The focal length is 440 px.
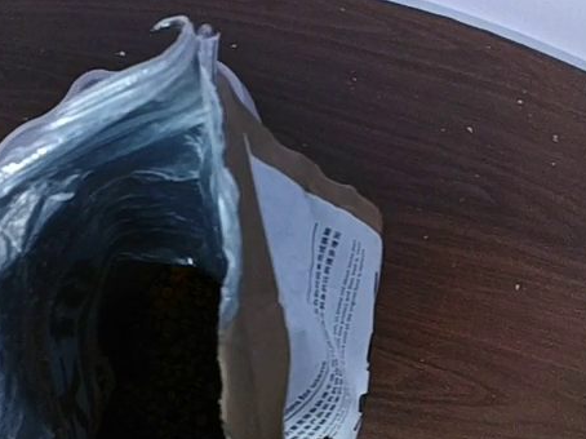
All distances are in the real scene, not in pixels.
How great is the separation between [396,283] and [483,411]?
5.81 inches

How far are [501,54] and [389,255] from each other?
303 millimetres

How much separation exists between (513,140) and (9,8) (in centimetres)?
72.0

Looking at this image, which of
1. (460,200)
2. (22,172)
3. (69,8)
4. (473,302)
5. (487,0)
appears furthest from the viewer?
(69,8)

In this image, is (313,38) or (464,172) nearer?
(464,172)

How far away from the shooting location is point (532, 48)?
486 millimetres

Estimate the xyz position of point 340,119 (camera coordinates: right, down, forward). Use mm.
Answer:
(49, -103, 445)

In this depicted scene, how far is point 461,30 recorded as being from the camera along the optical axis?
490 millimetres

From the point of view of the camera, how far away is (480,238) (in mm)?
404

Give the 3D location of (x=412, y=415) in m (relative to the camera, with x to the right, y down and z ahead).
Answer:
(0.108, 0.171, 0.352)

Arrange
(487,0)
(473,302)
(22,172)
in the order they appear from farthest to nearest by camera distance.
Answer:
(487,0) > (473,302) > (22,172)

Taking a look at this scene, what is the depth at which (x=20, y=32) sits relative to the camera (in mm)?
501

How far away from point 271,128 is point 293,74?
0.241ft

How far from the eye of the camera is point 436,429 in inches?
13.66

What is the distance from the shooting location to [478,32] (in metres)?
0.490

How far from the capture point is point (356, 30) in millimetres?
486

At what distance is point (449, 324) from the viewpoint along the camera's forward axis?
14.85 inches

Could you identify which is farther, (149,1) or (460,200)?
(149,1)

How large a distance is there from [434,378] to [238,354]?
33.6 centimetres

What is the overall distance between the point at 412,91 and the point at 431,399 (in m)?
0.316

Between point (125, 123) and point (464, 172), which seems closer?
point (125, 123)

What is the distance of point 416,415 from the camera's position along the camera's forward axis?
35.2cm

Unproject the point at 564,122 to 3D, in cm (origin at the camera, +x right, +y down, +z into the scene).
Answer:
(32.8, -11.6, 45.0)
